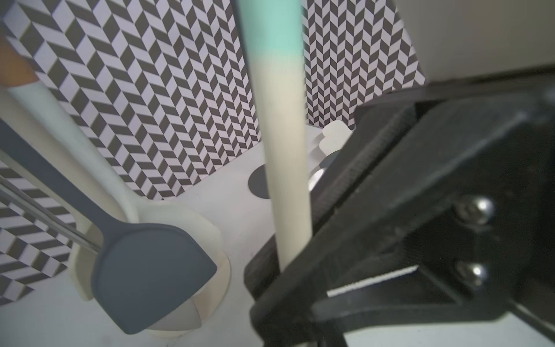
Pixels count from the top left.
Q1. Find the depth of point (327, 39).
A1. Roughly 57.9cm from the viewpoint.

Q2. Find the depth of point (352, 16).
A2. Roughly 50.7cm from the viewpoint.

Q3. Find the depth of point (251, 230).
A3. Roughly 38.5cm from the viewpoint.

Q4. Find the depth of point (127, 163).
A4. Roughly 40.2cm from the viewpoint.

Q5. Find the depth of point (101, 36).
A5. Roughly 32.3cm from the viewpoint.

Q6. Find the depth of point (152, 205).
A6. Roughly 22.6cm from the viewpoint.

